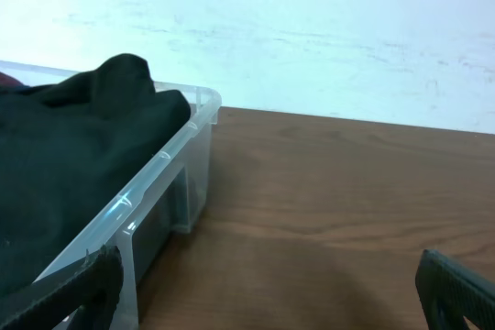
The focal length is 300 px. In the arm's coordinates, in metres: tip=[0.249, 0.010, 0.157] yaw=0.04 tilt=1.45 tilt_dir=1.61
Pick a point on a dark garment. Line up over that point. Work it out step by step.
Dark garment: at (73, 133)
Where the gripper would land: below the image
Gap right in the image ≈ -0.141 m
Gap up in the image ≈ 0.130 m
Image right, in the arm's axes = (cos(yaw), sin(yaw)) = (cos(0.04), sin(0.04)) = (0.999, 0.040)
Image up, in the arm's axes = (-sin(yaw), cos(yaw)) = (-0.040, 0.999)
Move = gap right × image right + gap up × image up = -0.141 × (0.999, 0.040) + 0.130 × (-0.040, 0.999) = (-0.146, 0.124) m
New position = tip + move = (0.249, 0.010) + (-0.146, 0.124) = (0.103, 0.134) m
Length of the move = √((-0.146)² + 0.124²) = 0.192 m
Lined up before moving (within 0.02 m)? 0.192 ≥ 0.02, so no
